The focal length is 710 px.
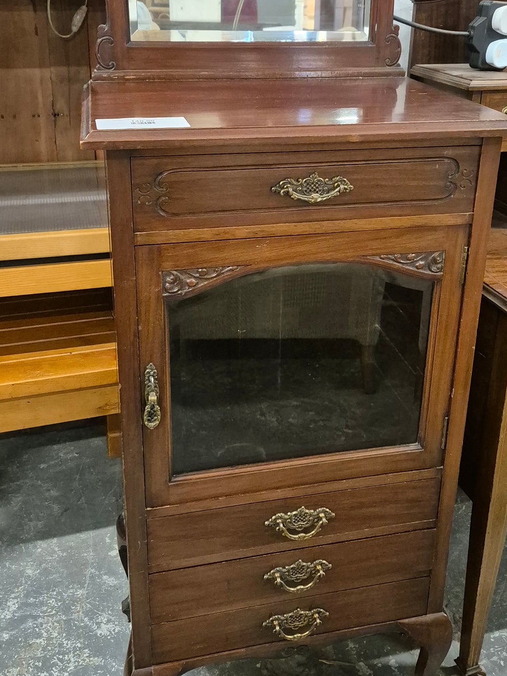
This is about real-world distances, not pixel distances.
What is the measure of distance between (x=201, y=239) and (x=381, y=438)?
1.37ft

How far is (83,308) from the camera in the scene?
1560 mm

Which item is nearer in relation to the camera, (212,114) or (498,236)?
(212,114)

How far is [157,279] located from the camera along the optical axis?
2.75 ft

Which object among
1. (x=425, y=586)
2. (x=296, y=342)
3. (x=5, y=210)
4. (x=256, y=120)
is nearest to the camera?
(x=256, y=120)

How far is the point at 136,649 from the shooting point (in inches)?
42.5

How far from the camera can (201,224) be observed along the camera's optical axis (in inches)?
32.1

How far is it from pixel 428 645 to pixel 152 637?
441 mm

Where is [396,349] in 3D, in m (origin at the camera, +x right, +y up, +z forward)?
(0.20, -0.02, 0.99)

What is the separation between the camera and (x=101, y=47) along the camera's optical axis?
3.34ft

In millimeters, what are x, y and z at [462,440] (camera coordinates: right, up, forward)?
(309, -150, 1070)

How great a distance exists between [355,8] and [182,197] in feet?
1.82

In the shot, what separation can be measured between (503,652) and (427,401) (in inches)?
24.6

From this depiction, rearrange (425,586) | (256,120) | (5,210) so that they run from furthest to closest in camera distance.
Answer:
(5,210)
(425,586)
(256,120)

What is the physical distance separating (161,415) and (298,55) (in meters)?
0.61

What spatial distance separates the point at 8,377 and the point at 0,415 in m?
0.09

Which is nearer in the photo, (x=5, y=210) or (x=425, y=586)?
(x=425, y=586)

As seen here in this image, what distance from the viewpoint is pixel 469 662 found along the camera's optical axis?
1298 mm

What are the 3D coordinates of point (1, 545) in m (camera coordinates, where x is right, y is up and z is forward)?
(-0.53, -0.43, 1.58)

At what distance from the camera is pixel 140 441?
36.7 inches

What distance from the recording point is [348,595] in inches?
44.7

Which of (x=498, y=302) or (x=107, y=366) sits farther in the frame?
(x=107, y=366)

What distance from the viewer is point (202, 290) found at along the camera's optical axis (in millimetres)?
862
